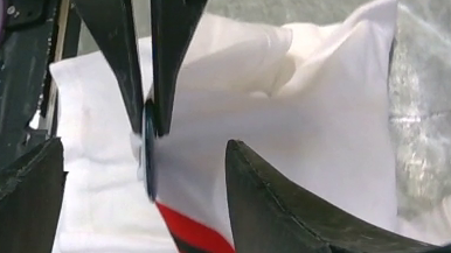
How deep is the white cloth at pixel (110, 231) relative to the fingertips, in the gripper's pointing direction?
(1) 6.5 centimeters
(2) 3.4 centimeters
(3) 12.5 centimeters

(1)

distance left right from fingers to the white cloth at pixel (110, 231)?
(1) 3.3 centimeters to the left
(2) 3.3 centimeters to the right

(1)

